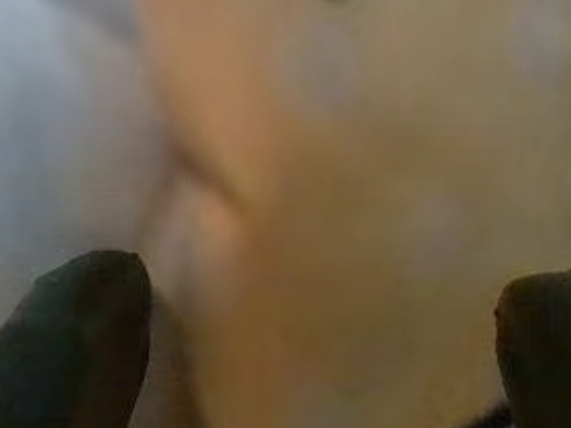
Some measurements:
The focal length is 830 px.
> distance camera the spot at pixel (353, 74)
0.100m
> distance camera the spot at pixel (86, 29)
0.093m
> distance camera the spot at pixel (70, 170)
0.095m
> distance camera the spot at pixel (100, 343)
0.079m
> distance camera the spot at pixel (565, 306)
0.088m
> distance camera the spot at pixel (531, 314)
0.092m
